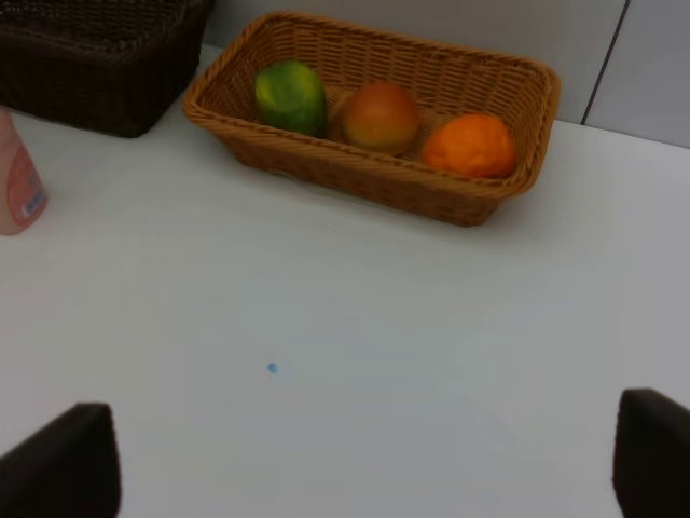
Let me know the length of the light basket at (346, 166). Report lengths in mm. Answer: Estimated 283 millimetres.
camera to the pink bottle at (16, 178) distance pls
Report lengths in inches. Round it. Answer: Its depth is about 19 inches.
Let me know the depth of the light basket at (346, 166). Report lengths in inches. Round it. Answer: Approximately 20 inches.
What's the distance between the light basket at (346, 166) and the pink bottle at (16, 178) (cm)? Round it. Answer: approx 24 centimetres
